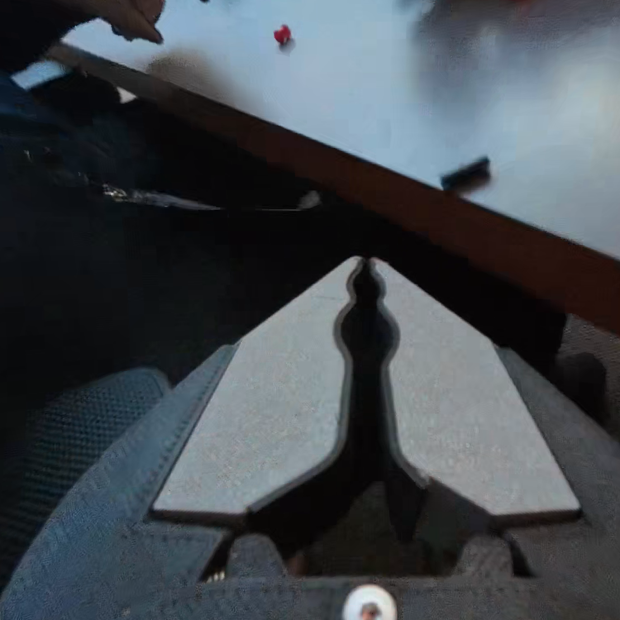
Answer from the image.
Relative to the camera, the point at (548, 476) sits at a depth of 6.6 cm.
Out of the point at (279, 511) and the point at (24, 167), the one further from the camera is the point at (24, 167).
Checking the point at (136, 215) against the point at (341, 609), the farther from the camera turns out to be the point at (136, 215).
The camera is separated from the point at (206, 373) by 9.2 cm.
